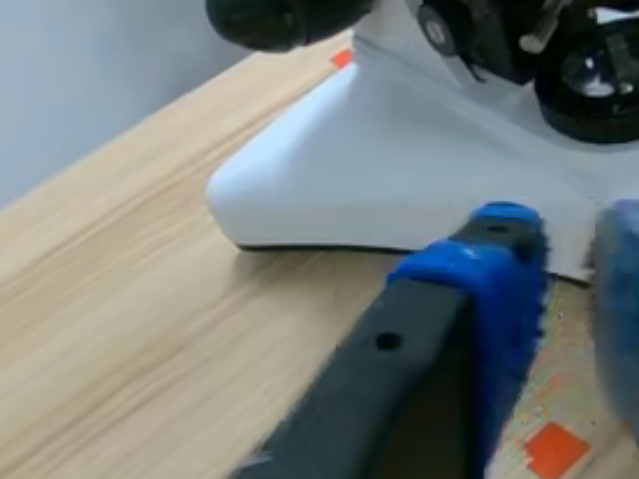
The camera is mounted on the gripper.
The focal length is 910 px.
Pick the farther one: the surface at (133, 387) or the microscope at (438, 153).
The surface at (133, 387)

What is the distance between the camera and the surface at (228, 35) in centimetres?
About 37.1 centimeters

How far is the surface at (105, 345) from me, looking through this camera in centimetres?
About 45.8 centimeters

